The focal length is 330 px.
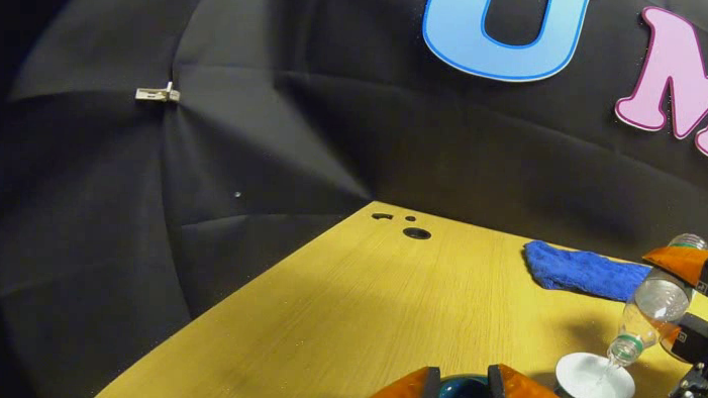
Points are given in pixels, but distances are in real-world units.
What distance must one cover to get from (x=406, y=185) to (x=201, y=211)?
46.2cm

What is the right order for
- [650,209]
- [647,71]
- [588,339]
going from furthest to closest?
[650,209], [647,71], [588,339]

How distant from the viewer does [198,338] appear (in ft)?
0.84

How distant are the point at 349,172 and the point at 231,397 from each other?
1.934 feet

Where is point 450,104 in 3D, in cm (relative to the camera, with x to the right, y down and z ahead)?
(17.3, -20.7, 56.6)

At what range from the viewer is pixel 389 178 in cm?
69.6

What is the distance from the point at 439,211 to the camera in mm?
684

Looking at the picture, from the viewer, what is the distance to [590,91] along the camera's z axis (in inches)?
17.26

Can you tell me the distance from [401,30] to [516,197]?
0.45m

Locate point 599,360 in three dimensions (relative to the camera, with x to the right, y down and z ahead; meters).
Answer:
(0.208, 0.168, 0.189)

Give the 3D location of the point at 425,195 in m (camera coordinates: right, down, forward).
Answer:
(0.154, -0.009, 0.679)

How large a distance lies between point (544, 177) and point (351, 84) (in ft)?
1.46

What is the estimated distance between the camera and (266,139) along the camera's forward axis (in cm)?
67.7

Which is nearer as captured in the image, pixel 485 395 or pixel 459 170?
pixel 485 395

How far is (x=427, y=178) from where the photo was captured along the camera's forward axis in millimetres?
659

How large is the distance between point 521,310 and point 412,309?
0.497 feet

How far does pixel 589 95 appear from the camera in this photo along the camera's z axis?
44.2 centimetres

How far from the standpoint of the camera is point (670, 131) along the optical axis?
37.8 centimetres

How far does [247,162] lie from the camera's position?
67.8 centimetres

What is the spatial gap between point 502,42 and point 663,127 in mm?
371

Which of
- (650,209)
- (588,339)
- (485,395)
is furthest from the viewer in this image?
(650,209)

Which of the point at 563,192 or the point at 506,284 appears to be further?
the point at 563,192

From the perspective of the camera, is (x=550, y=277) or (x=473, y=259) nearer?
(x=550, y=277)
